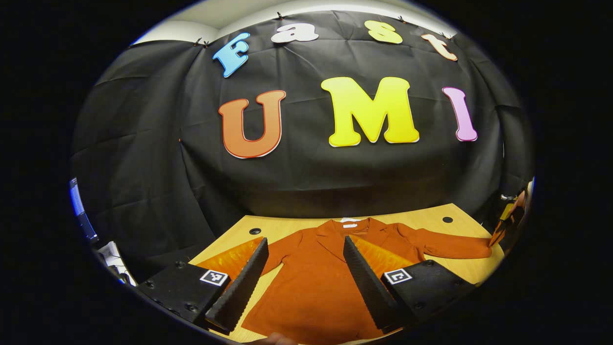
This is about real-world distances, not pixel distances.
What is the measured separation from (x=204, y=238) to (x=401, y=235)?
941mm

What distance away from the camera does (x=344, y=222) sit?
59.3cm

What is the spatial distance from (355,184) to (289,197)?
26.4 cm

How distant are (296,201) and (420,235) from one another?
0.500 m

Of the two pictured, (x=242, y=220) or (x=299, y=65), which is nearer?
(x=299, y=65)

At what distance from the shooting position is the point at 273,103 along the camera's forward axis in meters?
0.535

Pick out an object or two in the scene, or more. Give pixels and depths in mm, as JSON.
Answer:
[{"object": "wooden table", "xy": [289, 225], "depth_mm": 631}, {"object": "rust-orange jacket", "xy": [314, 289], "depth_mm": 271}]

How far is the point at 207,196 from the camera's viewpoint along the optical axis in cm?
67.8

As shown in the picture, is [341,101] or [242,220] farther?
[242,220]

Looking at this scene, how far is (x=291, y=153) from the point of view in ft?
1.832

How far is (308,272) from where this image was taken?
33.7 cm

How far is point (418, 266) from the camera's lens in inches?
2.41

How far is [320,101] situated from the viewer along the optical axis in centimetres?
50.4

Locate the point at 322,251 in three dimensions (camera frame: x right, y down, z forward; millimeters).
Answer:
(48, 281, 431)

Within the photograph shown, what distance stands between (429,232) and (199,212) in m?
1.038

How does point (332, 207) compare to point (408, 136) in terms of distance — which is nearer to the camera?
point (408, 136)

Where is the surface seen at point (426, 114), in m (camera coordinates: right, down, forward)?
(0.454, -0.254, 0.425)

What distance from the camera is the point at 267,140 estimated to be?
563 mm
